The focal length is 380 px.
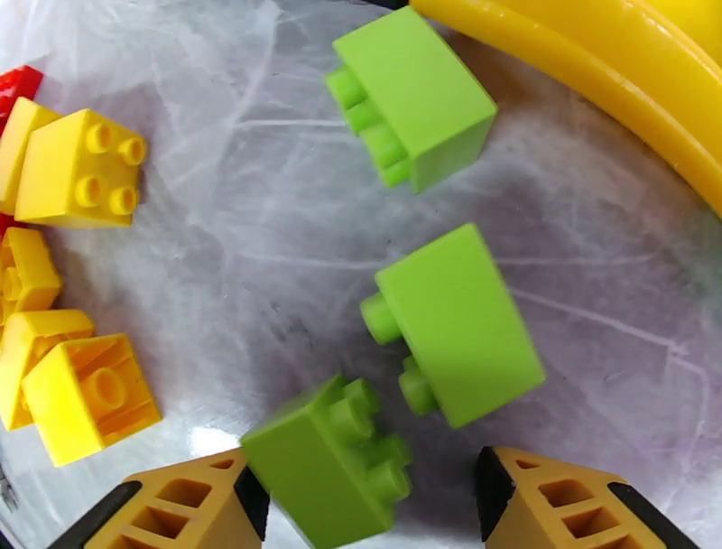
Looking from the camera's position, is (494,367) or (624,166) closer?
(494,367)

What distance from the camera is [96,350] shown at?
0.09 metres

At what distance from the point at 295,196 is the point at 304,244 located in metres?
0.01

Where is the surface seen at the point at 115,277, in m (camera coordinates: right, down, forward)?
(-0.087, 0.000, 0.108)

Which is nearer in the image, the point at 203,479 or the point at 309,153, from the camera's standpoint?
the point at 203,479

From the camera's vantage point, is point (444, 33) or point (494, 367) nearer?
point (494, 367)

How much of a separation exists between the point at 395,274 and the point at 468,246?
13mm

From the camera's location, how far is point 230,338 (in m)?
0.10

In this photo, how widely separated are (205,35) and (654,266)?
165mm

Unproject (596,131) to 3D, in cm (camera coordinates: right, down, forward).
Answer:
(6.5, -4.2, 8.8)

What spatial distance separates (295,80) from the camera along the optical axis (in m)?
0.10

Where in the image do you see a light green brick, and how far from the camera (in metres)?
[329,460], 0.065 metres

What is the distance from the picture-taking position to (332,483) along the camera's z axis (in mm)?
65

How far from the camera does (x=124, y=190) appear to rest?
96 mm

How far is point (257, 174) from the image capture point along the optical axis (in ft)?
0.33

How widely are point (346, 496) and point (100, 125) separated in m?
0.11

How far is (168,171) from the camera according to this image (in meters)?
0.10

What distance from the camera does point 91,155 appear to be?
0.08 m
